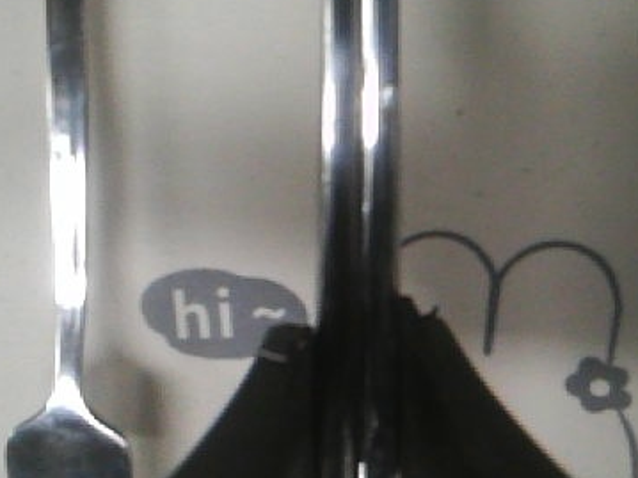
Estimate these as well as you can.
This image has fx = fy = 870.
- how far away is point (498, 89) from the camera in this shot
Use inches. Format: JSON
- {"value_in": 6.0}
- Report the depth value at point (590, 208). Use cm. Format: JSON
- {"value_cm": 15.6}
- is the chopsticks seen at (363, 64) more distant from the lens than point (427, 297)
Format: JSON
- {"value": false}
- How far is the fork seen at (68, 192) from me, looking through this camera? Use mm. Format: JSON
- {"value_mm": 164}
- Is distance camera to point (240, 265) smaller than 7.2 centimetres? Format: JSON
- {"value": false}
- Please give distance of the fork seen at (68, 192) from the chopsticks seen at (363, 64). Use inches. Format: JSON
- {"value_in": 3.1}
